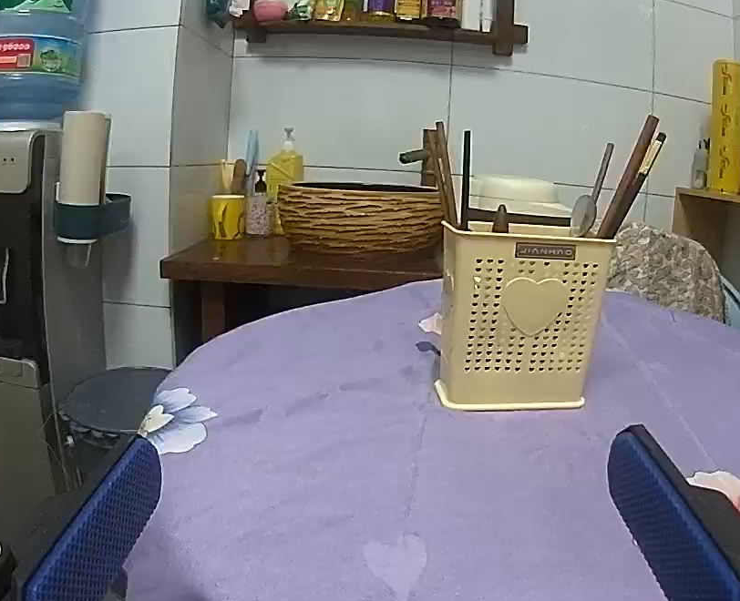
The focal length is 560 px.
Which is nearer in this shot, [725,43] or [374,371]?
[374,371]

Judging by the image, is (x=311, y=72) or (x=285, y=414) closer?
(x=285, y=414)

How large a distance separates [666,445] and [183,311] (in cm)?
102.2

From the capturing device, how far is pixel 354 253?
111.5cm

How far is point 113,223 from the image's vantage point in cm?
97.4

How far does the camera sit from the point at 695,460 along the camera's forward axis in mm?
380

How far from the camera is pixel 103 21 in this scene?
1.001 meters

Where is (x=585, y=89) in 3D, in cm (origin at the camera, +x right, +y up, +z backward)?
(59.9, 58.3, -139.7)

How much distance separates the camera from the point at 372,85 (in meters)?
1.417

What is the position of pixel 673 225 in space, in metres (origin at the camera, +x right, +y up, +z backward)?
(0.899, 0.215, -1.475)

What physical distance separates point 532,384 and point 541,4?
128.8cm

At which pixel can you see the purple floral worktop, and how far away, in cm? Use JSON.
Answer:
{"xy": [347, 484], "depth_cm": 35.7}

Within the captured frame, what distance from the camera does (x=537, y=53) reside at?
137.8cm

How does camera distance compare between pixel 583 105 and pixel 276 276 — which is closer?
pixel 276 276

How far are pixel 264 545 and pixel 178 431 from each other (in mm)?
148

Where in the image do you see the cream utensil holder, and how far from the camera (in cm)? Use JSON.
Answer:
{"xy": [520, 320], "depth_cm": 45.5}

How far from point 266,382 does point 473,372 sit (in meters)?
0.188

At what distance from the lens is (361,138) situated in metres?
1.453

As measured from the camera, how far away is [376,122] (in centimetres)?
144.1

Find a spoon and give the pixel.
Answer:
(589,202)
